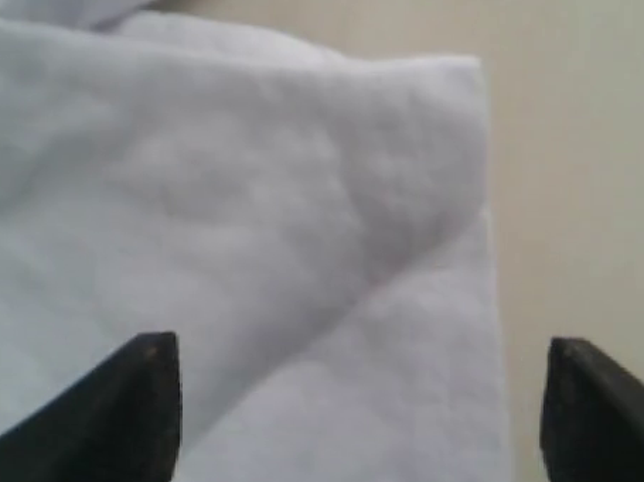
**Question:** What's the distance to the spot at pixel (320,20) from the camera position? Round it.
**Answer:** 6 inches.

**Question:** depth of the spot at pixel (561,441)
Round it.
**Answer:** 4 inches.

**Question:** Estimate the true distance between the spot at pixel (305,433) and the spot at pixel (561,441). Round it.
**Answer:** 3 inches.

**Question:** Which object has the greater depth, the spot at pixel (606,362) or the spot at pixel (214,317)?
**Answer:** The spot at pixel (214,317).

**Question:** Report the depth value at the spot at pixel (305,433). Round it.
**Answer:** 7 inches.

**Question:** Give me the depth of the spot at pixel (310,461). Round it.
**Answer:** 7 inches.

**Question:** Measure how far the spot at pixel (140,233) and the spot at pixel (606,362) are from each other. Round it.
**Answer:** 4 inches.

